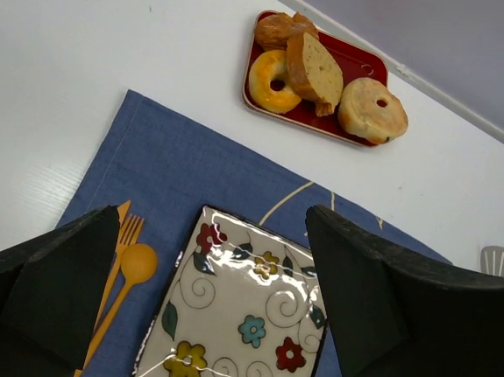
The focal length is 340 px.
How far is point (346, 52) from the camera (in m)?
0.563
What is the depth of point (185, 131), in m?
0.441
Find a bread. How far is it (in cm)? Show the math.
Position in the image: (372, 115)
Endpoints: (341, 97), (406, 126)
Size in pixels = sqrt((406 - 341)**2 + (126 - 97)**2) = 71 px
Actual size ~ 10.7 cm
Depth = focal length * actual size / size in pixels = 340 * 10.7 / 71 = 51.2 cm
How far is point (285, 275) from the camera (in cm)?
43.9
